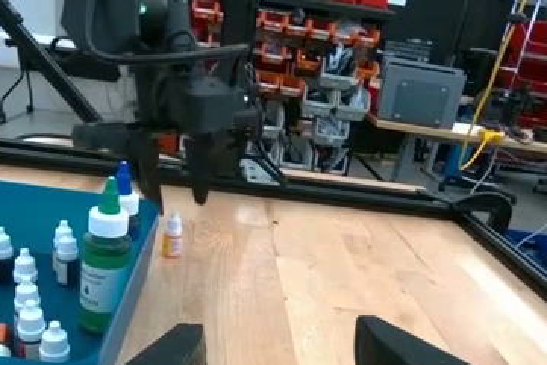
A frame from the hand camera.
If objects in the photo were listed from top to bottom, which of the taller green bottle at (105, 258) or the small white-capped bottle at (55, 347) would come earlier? The taller green bottle.
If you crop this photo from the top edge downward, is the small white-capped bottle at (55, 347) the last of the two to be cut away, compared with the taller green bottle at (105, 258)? Yes.
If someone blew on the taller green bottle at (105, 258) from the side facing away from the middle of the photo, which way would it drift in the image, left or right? Right.
